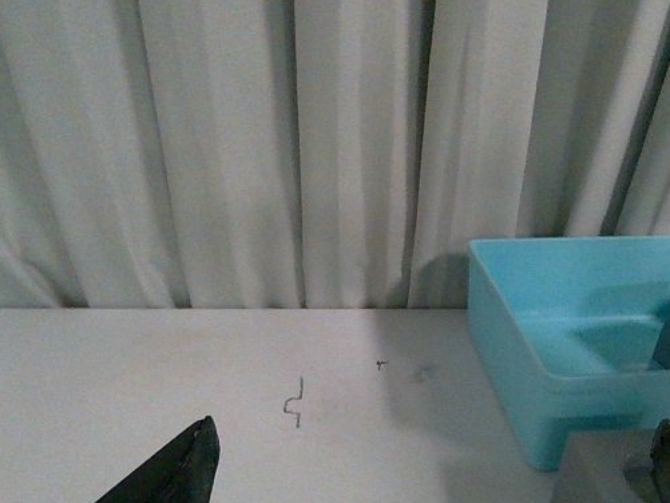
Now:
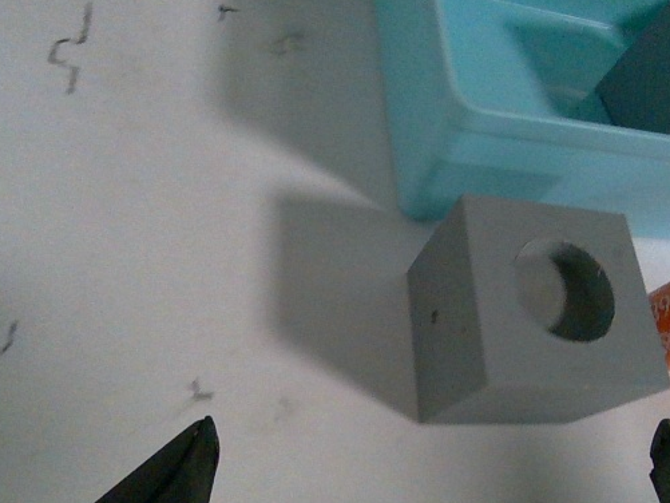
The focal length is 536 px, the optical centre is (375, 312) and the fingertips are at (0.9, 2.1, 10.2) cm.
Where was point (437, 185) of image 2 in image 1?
[551, 438]
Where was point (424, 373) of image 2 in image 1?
out of view
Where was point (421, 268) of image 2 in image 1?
[557, 500]
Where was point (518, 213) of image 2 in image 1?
[614, 438]
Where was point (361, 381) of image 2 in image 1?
out of view
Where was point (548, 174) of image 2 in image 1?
[631, 413]
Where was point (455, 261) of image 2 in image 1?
[581, 480]
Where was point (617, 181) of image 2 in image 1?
out of view
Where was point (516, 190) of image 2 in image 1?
[610, 427]
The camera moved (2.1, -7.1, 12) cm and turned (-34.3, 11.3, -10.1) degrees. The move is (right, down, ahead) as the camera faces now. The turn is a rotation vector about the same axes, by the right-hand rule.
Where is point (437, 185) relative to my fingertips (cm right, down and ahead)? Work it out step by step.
Same point in image 1: (551, 438)
Lens distortion: small
With the camera's turn undone = (551, 438) rotated by (34.3, -11.3, 10.1) degrees = (445, 128)
Parallax in y = 128 - 185 = -57 px
Pixels from centre = 128 - 312 = -184 px
Depth = (focal length · move down - pixels from centre · move ahead) / parallax = (536 · (-7.1) - (-184) · 12) / (-57) = (-3805.6 - (-2208)) / (-57) = -1597.6 / (-57) = 28.0 cm
Right of the camera = (x - centre x) · depth / focal length = (437 - 375) · 28.0 / 536 = 3.2 cm
Down from the camera = (y - centre y) · depth / focal length = (185 - 312) · 28.0 / 536 = -6.6 cm
Offset = (right, down, depth) - fingertips = (3.2, -6.6, 28.0) - (0.9, 2.1, 10.2) = (2.3, -8.7, 17.8) cm
Between the fingers? no
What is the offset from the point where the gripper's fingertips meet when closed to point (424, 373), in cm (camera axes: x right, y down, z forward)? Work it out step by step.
Same point in image 1: out of view, so can't triangulate
Depth ≈ 27.6 cm
Right of the camera = (x - centre x) · depth / focal length = (424 - 375) · 27.6 / 536 = 2.5 cm
Down from the camera = (y - centre y) · depth / focal length = (373 - 312) · 27.6 / 536 = 3.1 cm
Offset = (right, down, depth) - fingertips = (2.5, 3.1, 27.6) - (0.9, 2.1, 10.2) = (1.6, 1.0, 17.4) cm
Between the fingers? no
